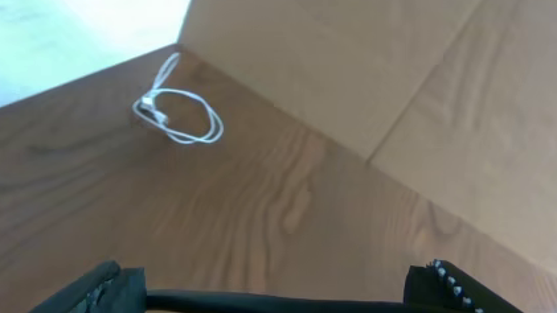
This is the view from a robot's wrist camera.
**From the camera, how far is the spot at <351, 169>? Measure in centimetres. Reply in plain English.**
The z-distance from the camera to the spot at <351, 169> is 71.9 centimetres.

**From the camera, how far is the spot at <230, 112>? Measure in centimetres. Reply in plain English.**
The z-distance from the camera to the spot at <230, 112> is 68.7 centimetres.

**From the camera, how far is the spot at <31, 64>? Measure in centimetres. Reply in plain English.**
The z-distance from the camera to the spot at <31, 64> is 48.0 centimetres.

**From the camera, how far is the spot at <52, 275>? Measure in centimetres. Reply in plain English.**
The z-distance from the camera to the spot at <52, 275> is 36.0 centimetres.

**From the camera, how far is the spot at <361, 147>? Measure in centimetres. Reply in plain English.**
The z-distance from the camera to the spot at <361, 147> is 76.1 centimetres.

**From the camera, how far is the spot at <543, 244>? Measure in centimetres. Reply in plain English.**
The z-distance from the camera to the spot at <543, 244> is 73.1 centimetres.

